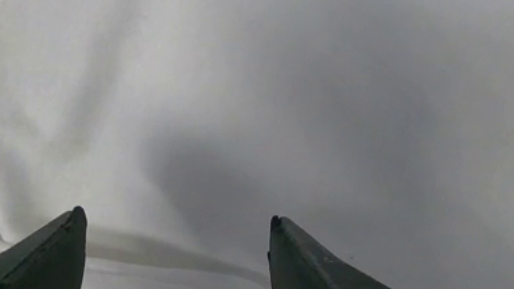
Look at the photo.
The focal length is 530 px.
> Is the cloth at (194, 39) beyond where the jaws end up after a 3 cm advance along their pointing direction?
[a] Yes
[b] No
a
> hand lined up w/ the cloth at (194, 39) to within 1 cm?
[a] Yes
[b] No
b
